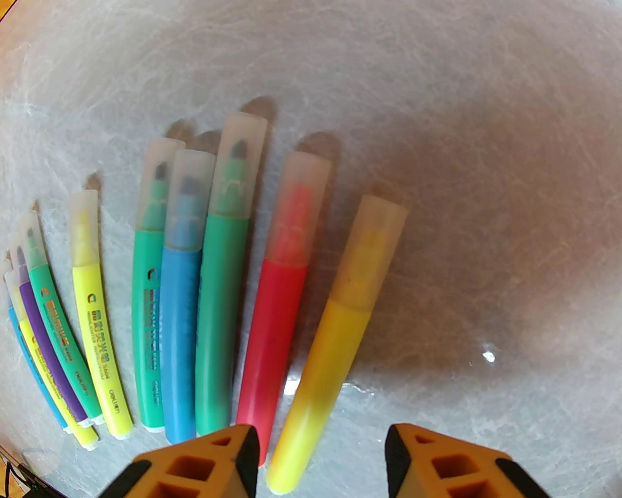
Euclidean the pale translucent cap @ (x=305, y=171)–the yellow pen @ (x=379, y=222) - 1.2 inches
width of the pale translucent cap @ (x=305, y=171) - 0.6 inches
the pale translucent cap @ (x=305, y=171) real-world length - 1.5 inches
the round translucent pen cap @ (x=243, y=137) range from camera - 4.1 inches
